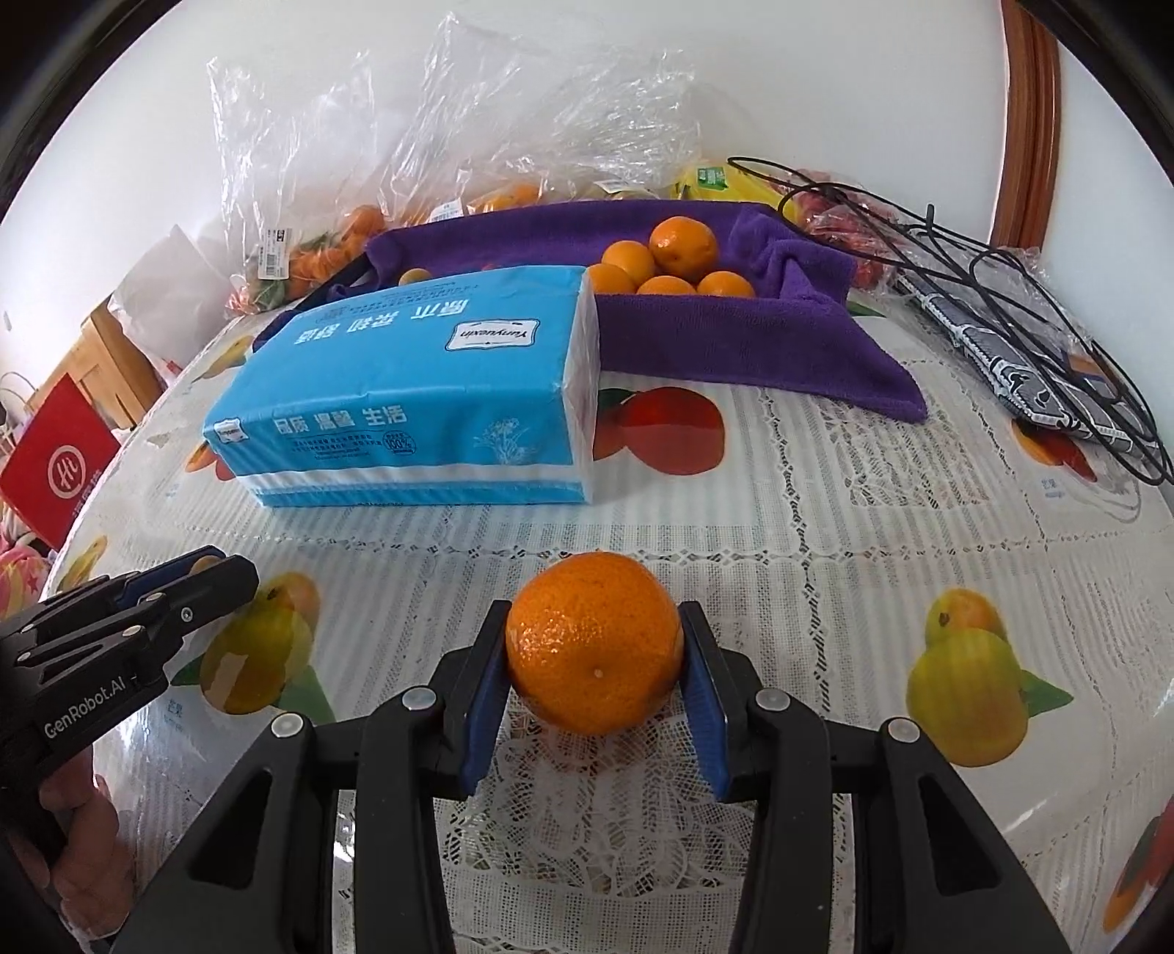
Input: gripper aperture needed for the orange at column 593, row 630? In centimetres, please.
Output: About 4.0 centimetres across.
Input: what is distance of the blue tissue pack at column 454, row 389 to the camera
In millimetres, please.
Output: The depth is 118 millimetres.
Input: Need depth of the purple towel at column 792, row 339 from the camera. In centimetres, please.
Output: The camera is 17.4 centimetres from the purple towel at column 792, row 339.
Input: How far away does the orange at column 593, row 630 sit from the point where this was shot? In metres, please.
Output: Around 0.094 metres.
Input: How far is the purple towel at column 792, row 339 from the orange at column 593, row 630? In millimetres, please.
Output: Around 153 millimetres, point to point.
